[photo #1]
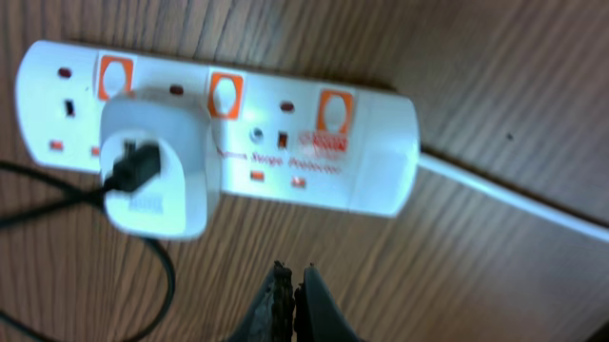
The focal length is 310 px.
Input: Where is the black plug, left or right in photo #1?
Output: left
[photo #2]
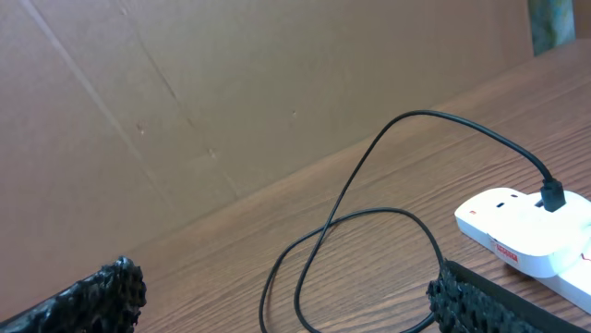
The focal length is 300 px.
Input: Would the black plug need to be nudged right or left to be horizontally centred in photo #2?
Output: left
